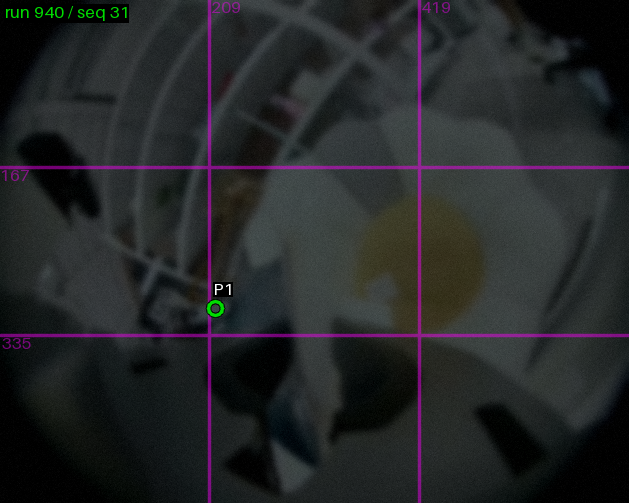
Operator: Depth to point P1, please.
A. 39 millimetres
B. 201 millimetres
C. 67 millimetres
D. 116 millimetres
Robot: B
